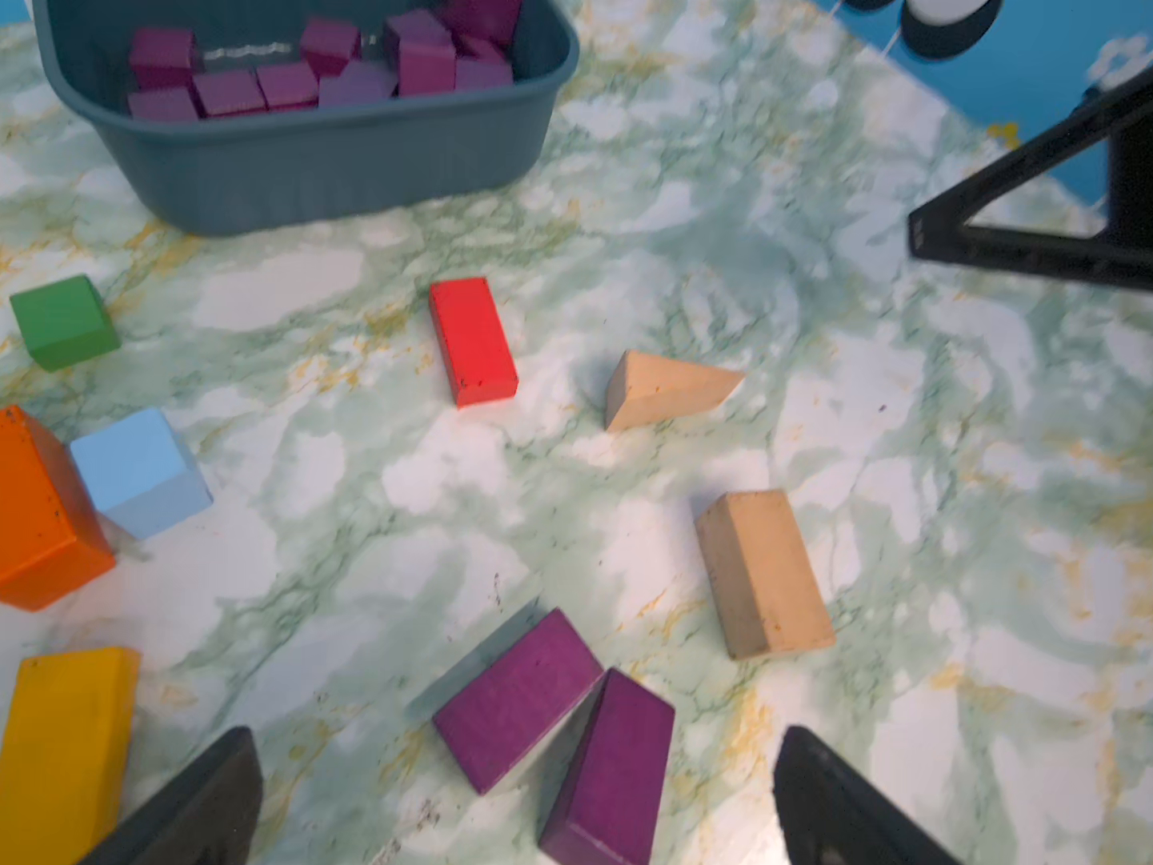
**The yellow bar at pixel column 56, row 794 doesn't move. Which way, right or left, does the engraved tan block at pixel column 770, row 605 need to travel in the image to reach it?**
Left

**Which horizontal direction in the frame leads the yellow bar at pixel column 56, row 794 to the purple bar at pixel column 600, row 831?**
Right

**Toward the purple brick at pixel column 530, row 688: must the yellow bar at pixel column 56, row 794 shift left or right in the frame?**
Right

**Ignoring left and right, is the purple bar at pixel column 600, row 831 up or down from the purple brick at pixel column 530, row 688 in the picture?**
Down

